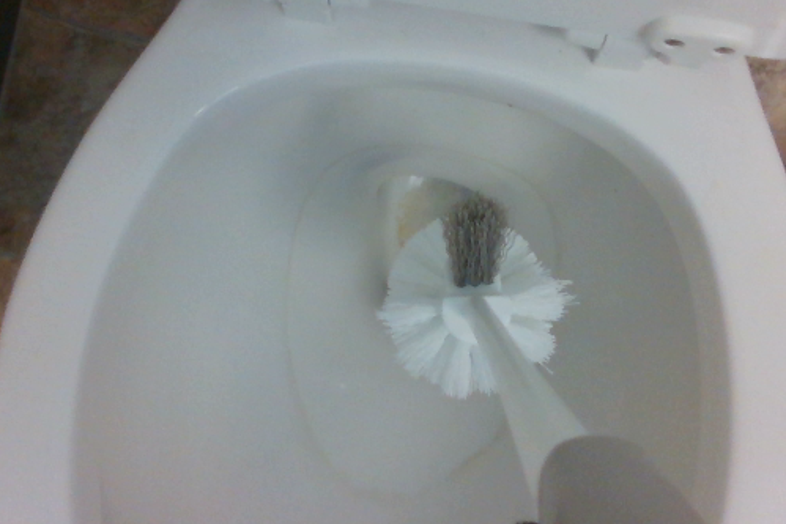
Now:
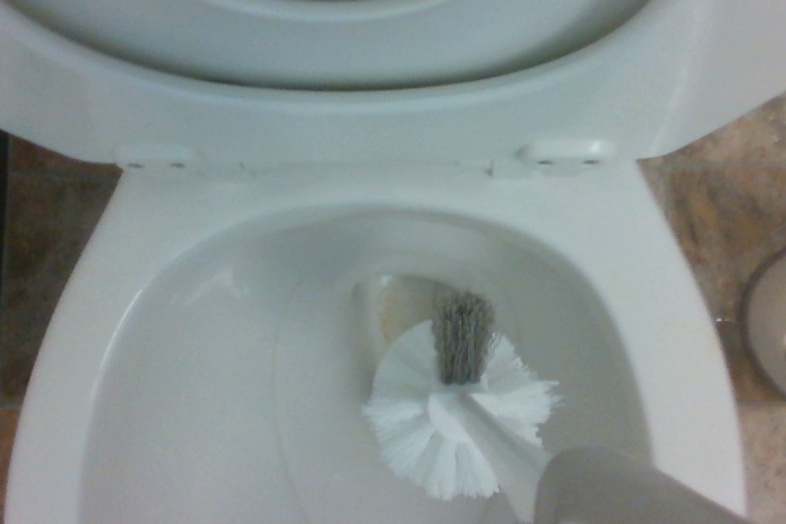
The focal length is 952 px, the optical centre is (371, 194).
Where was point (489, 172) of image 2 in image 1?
[592, 54]
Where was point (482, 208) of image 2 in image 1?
[572, 95]
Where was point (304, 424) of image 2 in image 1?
[307, 312]
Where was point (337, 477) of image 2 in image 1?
[333, 372]
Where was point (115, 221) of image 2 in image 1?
[174, 37]
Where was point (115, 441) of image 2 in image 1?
[130, 278]
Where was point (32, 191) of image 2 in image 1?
[41, 34]
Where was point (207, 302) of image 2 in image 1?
[242, 157]
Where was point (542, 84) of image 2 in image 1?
out of view
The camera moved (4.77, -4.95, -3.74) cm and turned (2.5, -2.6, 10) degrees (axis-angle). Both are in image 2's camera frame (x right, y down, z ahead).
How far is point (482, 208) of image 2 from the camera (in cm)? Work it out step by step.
Same point in image 1: (572, 95)
Lens distortion: small
With the camera's turn undone = (572, 95) rotated by (-2.5, 2.6, -10) degrees = (600, 99)
Parallax in x = 600 − 482 = 118 px
Pixels from centre = 600 − 371 = 229 px
Depth = (focal length × move right − pixels from centre × move ahead) / parallax = (952 × 4.77 − 229 × (-3.74)) / 118 = (4541.04 − (-856.46)) / 118 = 5397.5 / 118 = 45.7 cm
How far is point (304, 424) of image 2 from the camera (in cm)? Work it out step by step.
Same point in image 1: (307, 312)
Lens distortion: small
With the camera's turn undone = (307, 312) rotated by (-2.5, 2.6, -10) degrees = (375, 360)
Parallax in x = 375 − 304 = 71 px
Pixels from centre = 375 − 371 = 4 px
Depth = (focal length × move right − pixels from centre × move ahead) / parallax = (952 × 4.77 − 4 × (-3.74)) / 71 = (4541.04 − (-14.96)) / 71 = 4556 / 71 = 64.2 cm
